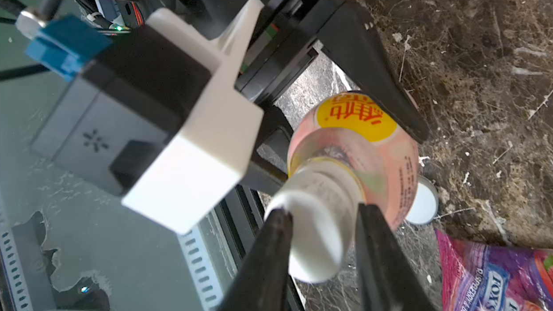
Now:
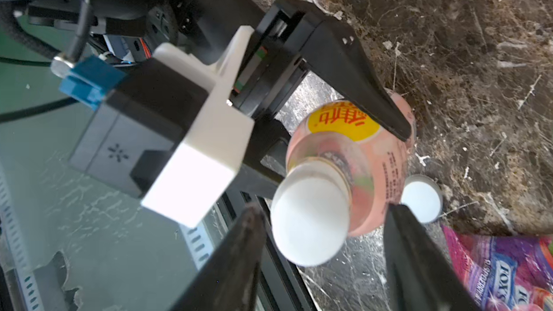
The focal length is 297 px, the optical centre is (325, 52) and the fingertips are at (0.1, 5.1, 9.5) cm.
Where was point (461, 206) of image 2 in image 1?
[456, 210]
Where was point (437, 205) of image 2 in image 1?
[433, 207]
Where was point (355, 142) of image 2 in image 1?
[370, 142]
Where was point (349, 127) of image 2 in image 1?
[364, 125]
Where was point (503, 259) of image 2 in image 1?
[496, 270]
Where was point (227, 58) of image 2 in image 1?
[234, 35]
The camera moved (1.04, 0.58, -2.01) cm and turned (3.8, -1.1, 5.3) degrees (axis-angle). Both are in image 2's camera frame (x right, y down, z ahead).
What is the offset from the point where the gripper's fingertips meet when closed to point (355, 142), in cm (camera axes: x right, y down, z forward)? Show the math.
Match in image 1: (370, 142)
Lens distortion: small
With the camera's turn undone = (370, 142) rotated by (-3.8, 1.1, -5.3) degrees = (386, 159)
Disparity in x = 386 - 355 = 31 px
Pixels from centre = 386 - 325 = 61 px
Depth = (focal length · move right - pixels from centre · move ahead) / disparity = (297 · 1.04 - 61 · (-2.01)) / 31 = (308.88 - (-122.61)) / 31 = 431.49 / 31 = 13.9 cm
Right of the camera ≈ 1.4 cm
Down from the camera ≈ 3.9 cm
From the fingertips = (right, down, depth) - fingertips = (1.4, 3.9, 13.9) - (0.1, 5.1, 9.5) = (1.3, -1.2, 4.4) cm
Between the fingers? no
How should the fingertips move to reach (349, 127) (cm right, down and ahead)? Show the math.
Match in image 1: (364, 125)
Lens distortion: small
With the camera's turn undone = (364, 125) rotated by (-3.8, 1.1, -5.3) degrees = (378, 142)
Disparity in x = 378 - 349 = 29 px
Pixels from centre = 378 - 325 = 53 px
Depth = (focal length · move right - pixels from centre · move ahead) / disparity = (297 · 1.04 - 53 · (-2.01)) / 29 = (308.88 - (-106.53)) / 29 = 415.41 / 29 = 14.3 cm
Right of the camera ≈ 1.2 cm
Down from the camera ≈ 3.3 cm
From the fingertips = (right, down, depth) - fingertips = (1.2, 3.3, 14.3) - (0.1, 5.1, 9.5) = (1.1, -1.8, 4.8) cm
Between the fingers? no
